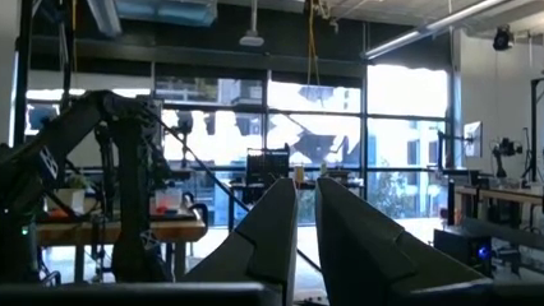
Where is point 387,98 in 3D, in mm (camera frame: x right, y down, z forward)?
(1459, -688, 5193)

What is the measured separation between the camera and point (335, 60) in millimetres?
5094

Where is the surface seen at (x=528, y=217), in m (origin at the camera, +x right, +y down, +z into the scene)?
(2.226, 0.558, 3.597)

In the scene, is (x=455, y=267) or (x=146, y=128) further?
(x=146, y=128)

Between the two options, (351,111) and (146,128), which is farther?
(351,111)

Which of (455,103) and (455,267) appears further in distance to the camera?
(455,103)

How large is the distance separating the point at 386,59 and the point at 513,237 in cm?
269.5

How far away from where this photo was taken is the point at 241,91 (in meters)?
4.914

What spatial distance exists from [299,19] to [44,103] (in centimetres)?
303.6

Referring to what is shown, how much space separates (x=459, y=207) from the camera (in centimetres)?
394.2

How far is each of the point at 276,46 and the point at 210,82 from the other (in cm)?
90.8

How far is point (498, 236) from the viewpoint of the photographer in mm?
3431

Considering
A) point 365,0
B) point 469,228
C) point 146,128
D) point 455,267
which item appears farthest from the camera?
point 365,0

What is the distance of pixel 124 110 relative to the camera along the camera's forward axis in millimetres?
661

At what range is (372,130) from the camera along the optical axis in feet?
16.905

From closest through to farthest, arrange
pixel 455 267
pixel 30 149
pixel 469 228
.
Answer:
pixel 455 267 < pixel 30 149 < pixel 469 228

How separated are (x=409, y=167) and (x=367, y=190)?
2.038 feet

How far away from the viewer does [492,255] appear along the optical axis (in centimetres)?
344.3

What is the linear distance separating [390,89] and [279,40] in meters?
1.536

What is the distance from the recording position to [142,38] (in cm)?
461.0

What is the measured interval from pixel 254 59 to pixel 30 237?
178.73 inches

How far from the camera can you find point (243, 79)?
4918 millimetres

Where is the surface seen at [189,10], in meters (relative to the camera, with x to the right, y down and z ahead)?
(-0.863, -1.499, 4.290)
